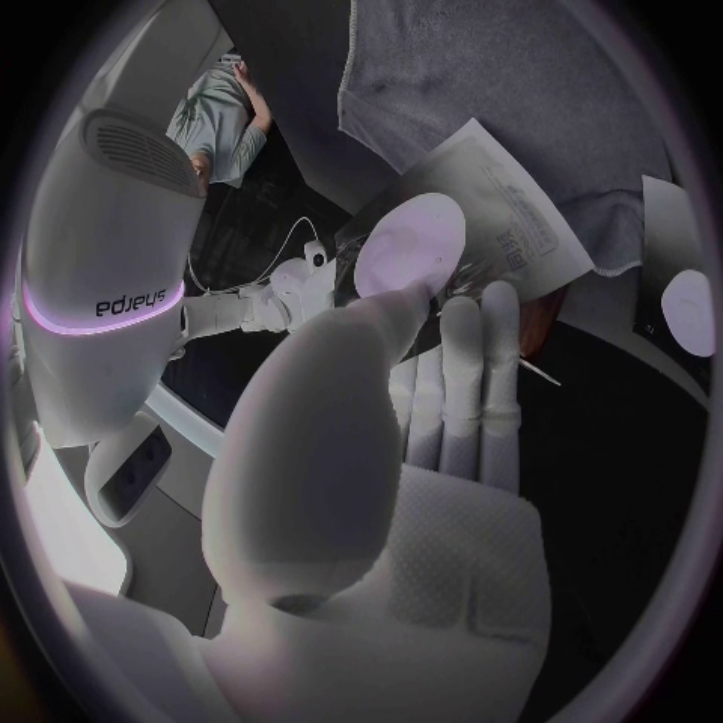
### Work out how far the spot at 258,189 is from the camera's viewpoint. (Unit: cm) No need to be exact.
98 centimetres or so.

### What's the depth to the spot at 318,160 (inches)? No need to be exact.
I'd estimate 14 inches.

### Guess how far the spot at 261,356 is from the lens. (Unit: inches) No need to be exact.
I'd estimate 49 inches.

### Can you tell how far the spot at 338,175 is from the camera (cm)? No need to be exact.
38 centimetres.

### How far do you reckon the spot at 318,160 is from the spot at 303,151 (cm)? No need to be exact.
Best guess: 4 centimetres.

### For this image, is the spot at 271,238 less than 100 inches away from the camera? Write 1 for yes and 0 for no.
1

